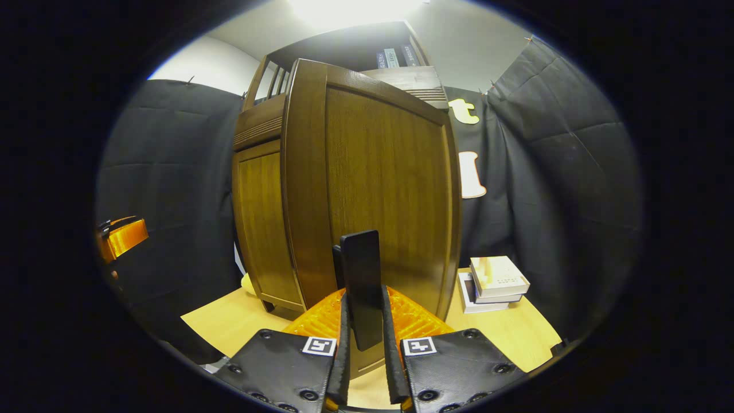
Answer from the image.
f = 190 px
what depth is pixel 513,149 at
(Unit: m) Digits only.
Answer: 0.754
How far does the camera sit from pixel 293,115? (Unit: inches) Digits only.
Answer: 5.0
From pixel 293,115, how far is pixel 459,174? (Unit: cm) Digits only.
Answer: 28.8
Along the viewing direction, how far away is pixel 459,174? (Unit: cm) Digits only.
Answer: 30.1
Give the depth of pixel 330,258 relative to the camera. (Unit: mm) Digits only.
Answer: 159
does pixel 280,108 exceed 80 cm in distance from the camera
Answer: no
